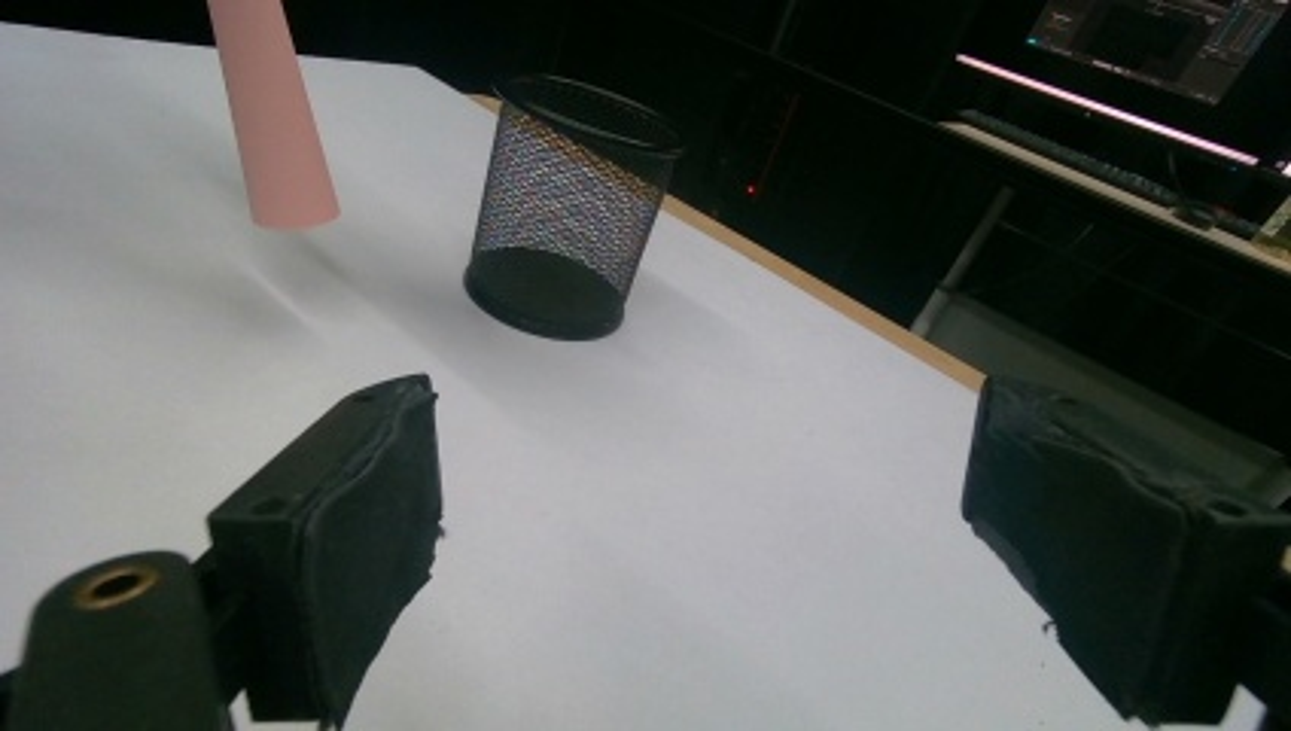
Question: Trimming a strip off just one side edge, which side, left or right, would you crop to cut out the pink handle but keep the cup?
Answer: Left.

Question: To carry the cup over to the pink handle, should the arm head toward the right side of the frame?
Answer: No.

